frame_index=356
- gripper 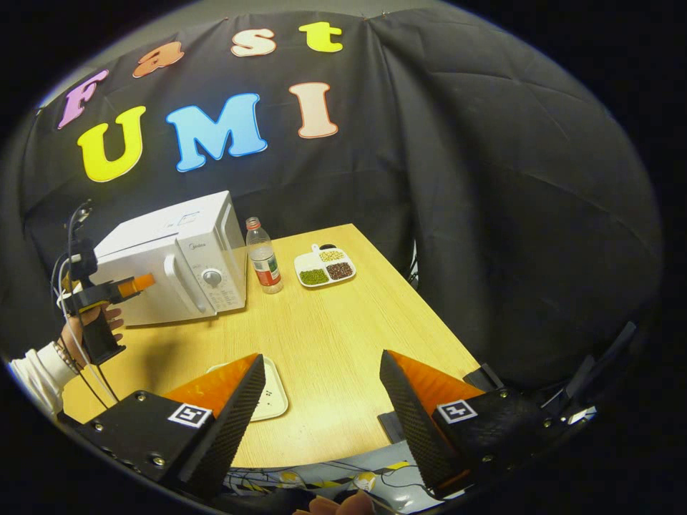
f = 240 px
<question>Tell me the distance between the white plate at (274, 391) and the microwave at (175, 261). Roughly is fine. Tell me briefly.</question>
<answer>345 mm</answer>
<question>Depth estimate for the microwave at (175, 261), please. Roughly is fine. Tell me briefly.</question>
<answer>370 mm from the camera.</answer>
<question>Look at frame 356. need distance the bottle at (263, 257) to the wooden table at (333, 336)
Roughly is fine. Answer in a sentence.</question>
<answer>I'd say 253 mm.</answer>
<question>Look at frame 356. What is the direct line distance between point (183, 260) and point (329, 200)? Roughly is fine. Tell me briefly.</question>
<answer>Estimated: 623 mm.</answer>
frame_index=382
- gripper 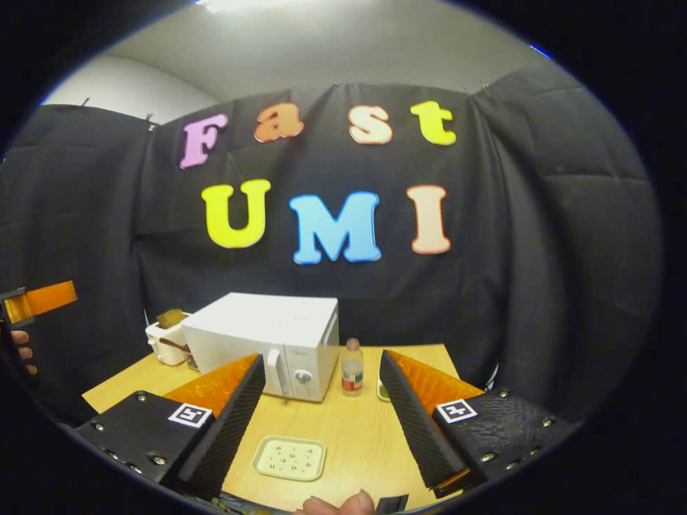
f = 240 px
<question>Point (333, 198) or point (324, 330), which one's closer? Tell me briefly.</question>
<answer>Point (324, 330).</answer>
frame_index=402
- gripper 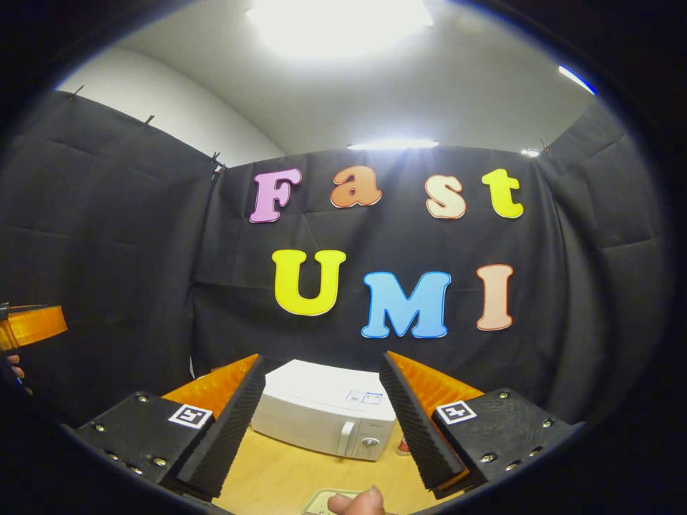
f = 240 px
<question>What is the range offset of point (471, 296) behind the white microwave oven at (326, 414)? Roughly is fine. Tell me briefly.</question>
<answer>Around 386 mm, I think.</answer>
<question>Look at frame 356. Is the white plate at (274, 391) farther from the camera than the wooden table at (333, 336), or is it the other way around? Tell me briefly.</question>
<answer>the wooden table</answer>
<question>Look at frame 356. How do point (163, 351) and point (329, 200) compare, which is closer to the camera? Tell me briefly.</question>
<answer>Point (163, 351).</answer>
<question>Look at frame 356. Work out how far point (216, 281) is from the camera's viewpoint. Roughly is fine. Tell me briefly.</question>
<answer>About 434 mm.</answer>
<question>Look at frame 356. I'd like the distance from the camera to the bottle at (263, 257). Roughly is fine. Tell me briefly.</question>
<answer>Approximately 505 mm.</answer>
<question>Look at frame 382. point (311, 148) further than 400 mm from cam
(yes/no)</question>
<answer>yes</answer>
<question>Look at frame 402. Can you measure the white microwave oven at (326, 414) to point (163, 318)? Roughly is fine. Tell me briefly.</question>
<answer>Approximately 924 mm.</answer>
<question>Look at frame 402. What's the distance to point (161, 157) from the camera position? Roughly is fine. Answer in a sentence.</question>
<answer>I'd say 790 mm.</answer>
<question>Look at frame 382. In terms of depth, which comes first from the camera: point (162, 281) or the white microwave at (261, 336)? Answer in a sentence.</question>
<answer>It's the white microwave at (261, 336).</answer>
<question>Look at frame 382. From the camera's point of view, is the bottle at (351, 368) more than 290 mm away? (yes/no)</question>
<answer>yes</answer>
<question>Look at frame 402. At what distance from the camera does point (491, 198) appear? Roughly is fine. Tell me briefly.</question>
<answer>Roughly 877 mm from the viewpoint.</answer>
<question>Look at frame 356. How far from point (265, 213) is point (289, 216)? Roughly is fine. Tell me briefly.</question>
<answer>Around 95 mm, point to point.</answer>
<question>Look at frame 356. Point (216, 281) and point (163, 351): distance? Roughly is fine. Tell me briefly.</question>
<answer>Roughly 250 mm.</answer>
